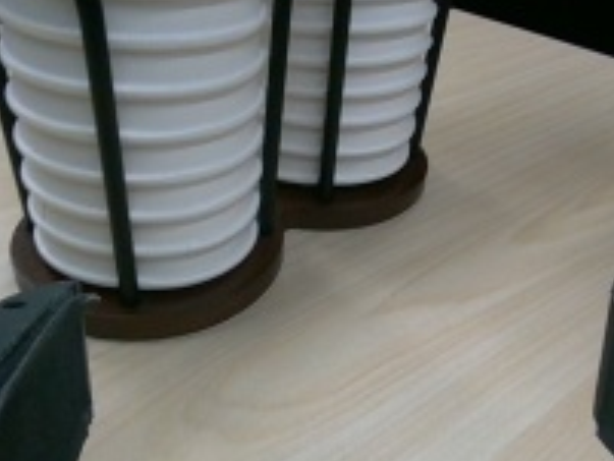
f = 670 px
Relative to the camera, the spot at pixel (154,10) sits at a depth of eighteen centimetres.
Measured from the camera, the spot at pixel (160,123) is twenty centimetres away.
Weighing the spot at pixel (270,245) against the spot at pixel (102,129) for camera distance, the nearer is the spot at pixel (102,129).
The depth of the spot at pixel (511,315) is twenty-five centimetres.
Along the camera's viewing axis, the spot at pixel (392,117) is twenty-eight centimetres out.
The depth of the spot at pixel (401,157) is thirty-one centimetres.
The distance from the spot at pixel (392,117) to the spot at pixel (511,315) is ten centimetres.
